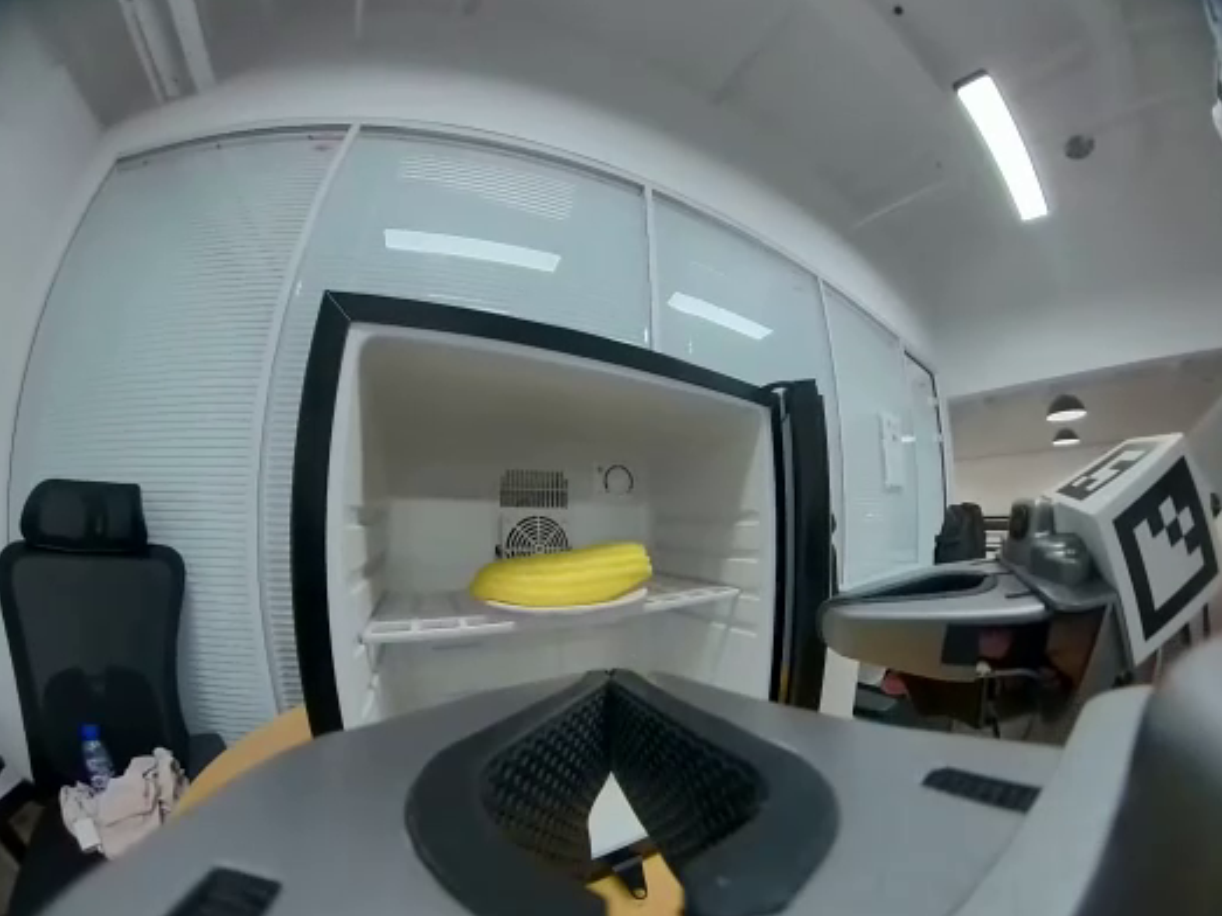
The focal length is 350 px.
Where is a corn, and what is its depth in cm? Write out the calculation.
Position in the image: (592, 576)
Edge pixels: (473, 593), (651, 566)
Size in the image = √((651 - 473)² + (593 - 566)²) = 180 px
Actual size ≈ 15.0 cm
Depth = focal length × actual size / size in the image = 350 × 15.0 / 180 = 29.2 cm
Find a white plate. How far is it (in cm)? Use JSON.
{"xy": [639, 592], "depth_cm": 30.0}
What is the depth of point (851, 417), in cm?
161.7
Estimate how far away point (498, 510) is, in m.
0.404
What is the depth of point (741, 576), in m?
0.357
